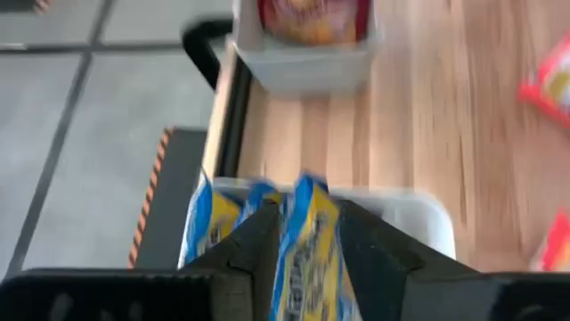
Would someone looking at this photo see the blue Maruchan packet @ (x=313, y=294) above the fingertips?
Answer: No.
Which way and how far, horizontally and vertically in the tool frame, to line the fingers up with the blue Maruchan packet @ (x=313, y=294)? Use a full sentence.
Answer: The alignment correction needed for the blue Maruchan packet @ (x=313, y=294) in gripper coordinates is 0.7 centimetres to the right and 8.6 centimetres down.
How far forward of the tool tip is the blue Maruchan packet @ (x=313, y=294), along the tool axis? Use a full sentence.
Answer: Depth-wise, along the approach, the blue Maruchan packet @ (x=313, y=294) lies in front of the fingers by 4.7 centimetres.
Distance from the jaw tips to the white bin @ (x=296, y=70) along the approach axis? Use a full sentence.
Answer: Along the gripper's pointing direction, the white bin @ (x=296, y=70) lies ahead of the fingertips by 21.2 centimetres.
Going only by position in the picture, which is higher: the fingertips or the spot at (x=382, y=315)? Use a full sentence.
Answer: The fingertips are higher in the picture.
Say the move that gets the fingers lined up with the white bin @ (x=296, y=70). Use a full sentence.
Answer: To center the white bin @ (x=296, y=70) on the tool axis, the gripper moves 0.2 centimetres to the left and 4.3 centimetres up.
